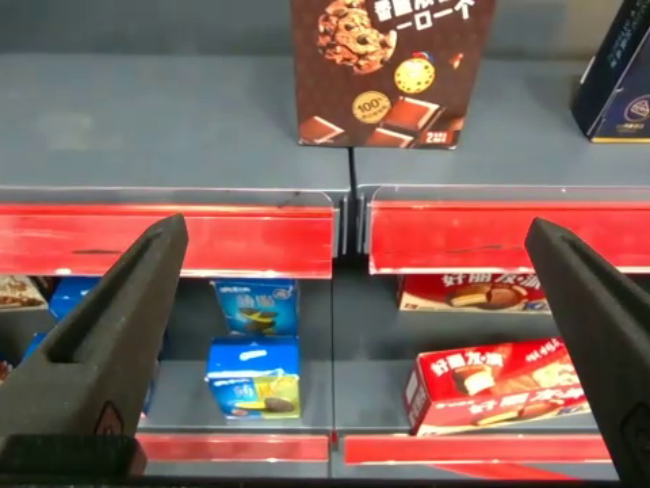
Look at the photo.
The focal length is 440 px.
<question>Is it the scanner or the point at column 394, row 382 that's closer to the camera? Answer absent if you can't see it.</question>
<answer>absent</answer>
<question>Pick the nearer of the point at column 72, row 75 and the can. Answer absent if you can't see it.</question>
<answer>absent</answer>
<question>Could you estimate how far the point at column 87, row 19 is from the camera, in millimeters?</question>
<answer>346</answer>
